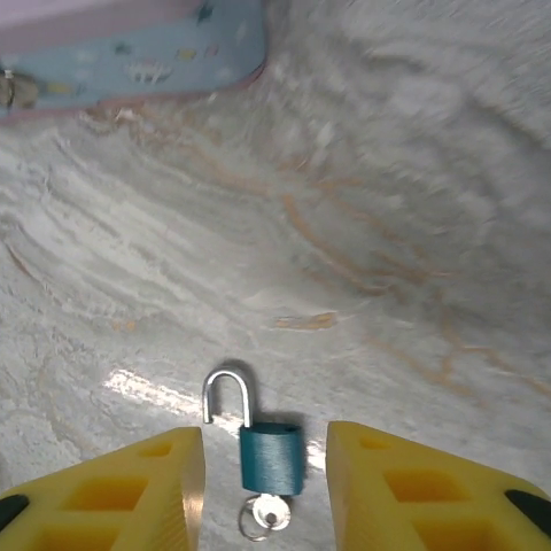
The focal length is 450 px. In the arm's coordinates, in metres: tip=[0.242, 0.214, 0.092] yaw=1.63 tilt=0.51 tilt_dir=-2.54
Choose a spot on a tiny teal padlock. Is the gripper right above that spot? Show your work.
Tiny teal padlock: at (270, 458)
Going straight down, the gripper lands at: (324, 362)
Offset right in the image: about -0.019 m
Offset up in the image: about -0.035 m
Image right, in the arm's axes = (cos(yaw), sin(yaw)) = (cos(1.63), sin(1.63)) = (-0.059, 0.998)
Image up, in the arm's axes = (-sin(yaw), cos(yaw)) = (-0.998, -0.059)
Move = offset right * image right + offset up * image up = -0.019 * (-0.059, 0.998) + (-0.035) * (-0.998, -0.059) = (0.036, -0.017) m
Target = tip + move = (0.242, 0.214) + (0.036, -0.017) = (0.278, 0.197) m
Length of the move = sqrt(0.036^2 + (-0.017)^2) = 0.040 m
Lined up (within 0.02 m)? 0.040 >= 0.02, so no
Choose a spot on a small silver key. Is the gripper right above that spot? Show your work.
Small silver key: at (266, 518)
Going straight down, the gripper lands at: (324, 362)
Offset right in the image: about -0.024 m
Offset up in the image: about -0.066 m
Image right, in the arm's axes = (cos(yaw), sin(yaw)) = (cos(1.63), sin(1.63)) = (-0.059, 0.998)
Image up, in the arm's axes = (-sin(yaw), cos(yaw)) = (-0.998, -0.059)
Move = offset right * image right + offset up * image up = -0.024 * (-0.059, 0.998) + (-0.066) * (-0.998, -0.059) = (0.067, -0.020) m
Target = tip + move = (0.242, 0.214) + (0.067, -0.020) = (0.309, 0.194) m
Length of the move = sqrt(0.067^2 + (-0.020)^2) = 0.070 m
Lined up (within 0.02 m)? 0.070 >= 0.02, so no
